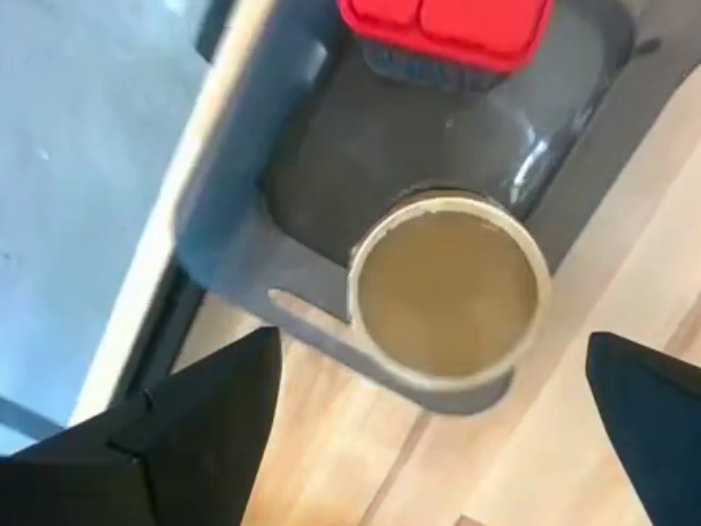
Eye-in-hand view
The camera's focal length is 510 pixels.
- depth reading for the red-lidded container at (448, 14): 15.5 cm
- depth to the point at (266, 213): 26.5 cm
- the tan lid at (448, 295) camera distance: 14.8 cm
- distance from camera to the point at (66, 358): 130.3 cm
